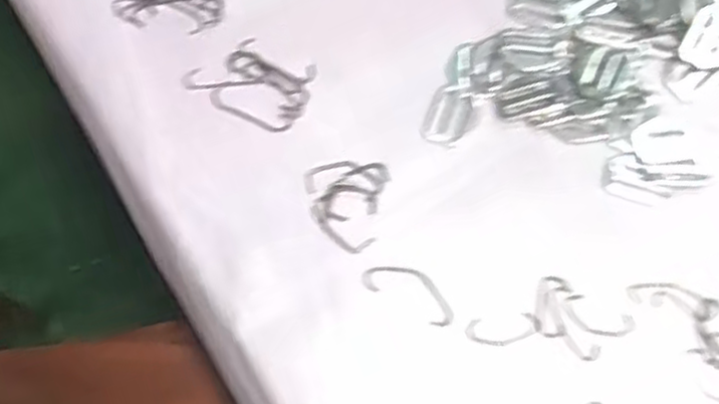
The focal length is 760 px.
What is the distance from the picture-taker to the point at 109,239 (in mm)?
1202

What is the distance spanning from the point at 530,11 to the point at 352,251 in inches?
6.51

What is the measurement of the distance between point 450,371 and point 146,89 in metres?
0.217

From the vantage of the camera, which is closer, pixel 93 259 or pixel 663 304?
pixel 663 304

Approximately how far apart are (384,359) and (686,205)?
16.8 cm

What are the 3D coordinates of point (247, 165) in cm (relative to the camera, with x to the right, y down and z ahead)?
(-5.7, -1.9, 38.7)

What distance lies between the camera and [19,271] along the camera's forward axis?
1.188 meters

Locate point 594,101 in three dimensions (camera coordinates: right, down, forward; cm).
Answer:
(12.0, -5.1, 38.6)

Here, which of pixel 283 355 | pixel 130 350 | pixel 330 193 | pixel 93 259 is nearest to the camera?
pixel 283 355

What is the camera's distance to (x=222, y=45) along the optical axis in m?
0.412

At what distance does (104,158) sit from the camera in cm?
39.7

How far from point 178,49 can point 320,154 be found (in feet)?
0.337

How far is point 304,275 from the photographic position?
0.361m

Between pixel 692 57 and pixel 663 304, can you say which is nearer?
pixel 663 304

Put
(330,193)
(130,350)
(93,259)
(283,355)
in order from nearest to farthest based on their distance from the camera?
(283,355), (330,193), (130,350), (93,259)

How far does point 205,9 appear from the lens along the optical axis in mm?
420

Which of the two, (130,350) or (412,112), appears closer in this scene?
(412,112)

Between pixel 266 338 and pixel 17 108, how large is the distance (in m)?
1.107

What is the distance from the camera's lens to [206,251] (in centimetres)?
37.2

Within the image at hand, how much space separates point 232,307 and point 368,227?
0.249 ft

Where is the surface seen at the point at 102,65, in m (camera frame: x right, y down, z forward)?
(-0.139, -0.074, 0.410)

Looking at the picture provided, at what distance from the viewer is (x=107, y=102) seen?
404 millimetres

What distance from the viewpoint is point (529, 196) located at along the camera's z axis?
375 mm
